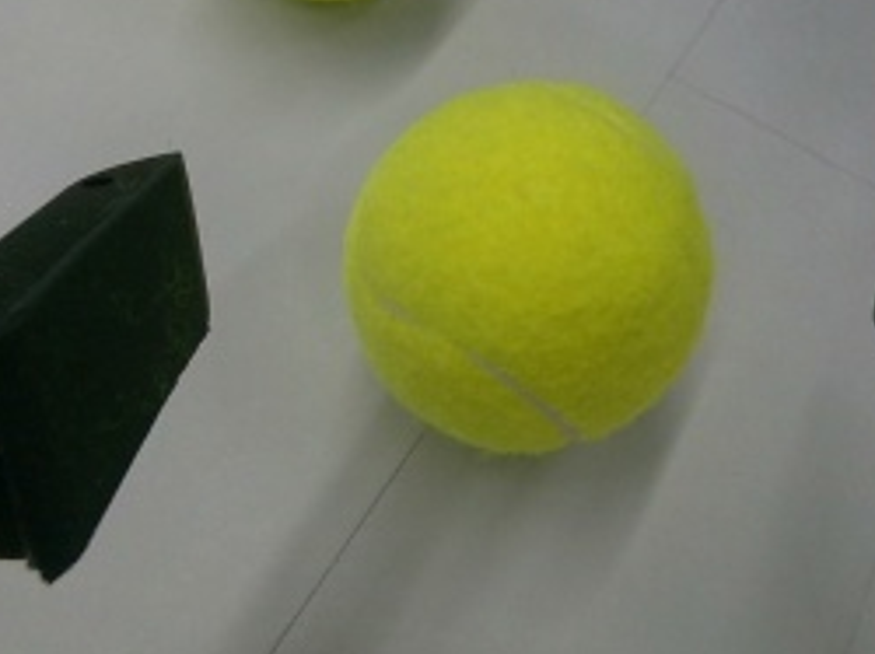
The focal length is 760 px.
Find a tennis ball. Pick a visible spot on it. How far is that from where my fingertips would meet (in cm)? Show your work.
Where the fingertips would meet: pixel (526, 222), depth ≈ 10.8 cm
Tennis ball: pixel (526, 239), depth ≈ 11.0 cm
Forward = object depth − fingertip depth = 11.0 − 10.8 = 0.2 cm
Right of the fingertips ≈ 0.0 cm
Down from the fingertips ≈ 0.2 cm
Straight-line distance = √(forward² + right² + down²) = √(0.2² + 0.0² + 0.2²) = 0.3 cm
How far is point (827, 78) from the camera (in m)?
0.22
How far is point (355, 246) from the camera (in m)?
0.13
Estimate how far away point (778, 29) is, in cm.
22.6
